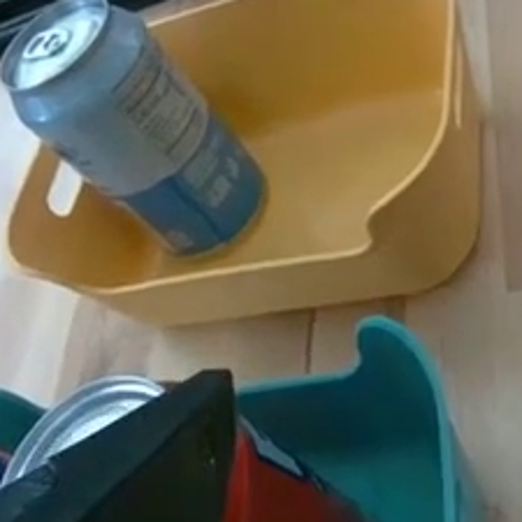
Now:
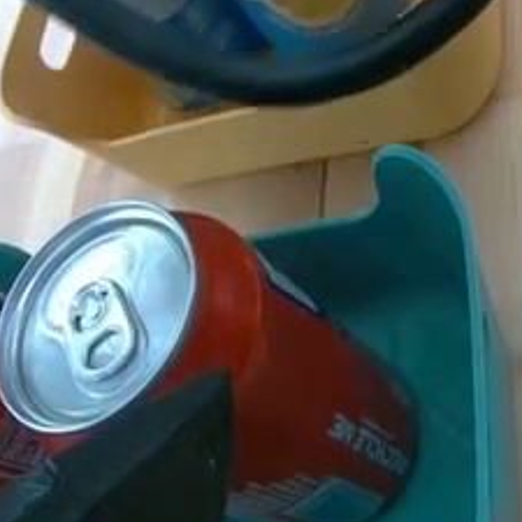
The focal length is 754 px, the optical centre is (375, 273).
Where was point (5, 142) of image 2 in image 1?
[6, 275]
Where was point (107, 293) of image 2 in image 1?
hidden
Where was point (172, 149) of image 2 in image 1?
[165, 296]
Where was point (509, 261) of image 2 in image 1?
[484, 413]
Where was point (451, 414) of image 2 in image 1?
out of view
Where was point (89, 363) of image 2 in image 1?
out of view
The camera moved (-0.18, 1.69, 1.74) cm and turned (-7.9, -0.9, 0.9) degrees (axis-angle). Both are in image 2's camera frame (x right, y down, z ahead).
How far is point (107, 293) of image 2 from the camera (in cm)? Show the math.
Same point in image 1: hidden, so can't triangulate
Depth by eye ≈ 16.3 cm
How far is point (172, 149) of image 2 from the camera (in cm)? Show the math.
Same point in image 1: (165, 296)
Lens distortion: small
Corrected for the turn = (165, 296) rotated by (7.9, 0.9, -0.9) degrees = (176, 195)
Shift in y = 195 − 149 = 46 px
Pixels from centre = 195 − 273 = -78 px
Depth = (focal length × move down − pixels from centre × move ahead) ÷ shift = (754 × 1.69 − (-78) × 1.74) ÷ 46 = (1274.26 − (-135.72)) ÷ 46 = 1409.98 ÷ 46 = 30.7 cm
